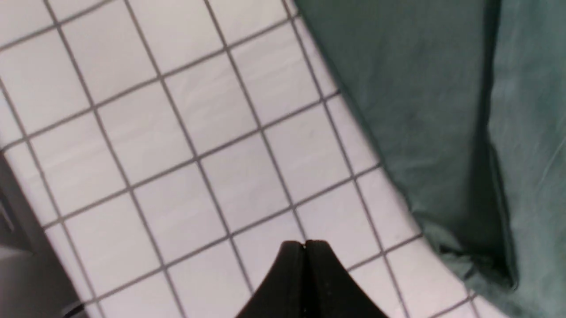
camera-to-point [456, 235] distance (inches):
9.8
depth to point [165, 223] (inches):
9.4
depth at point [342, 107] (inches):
9.5
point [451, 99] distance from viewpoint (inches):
9.7
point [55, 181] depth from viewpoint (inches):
9.0
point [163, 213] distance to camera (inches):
9.4
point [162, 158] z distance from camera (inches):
9.3
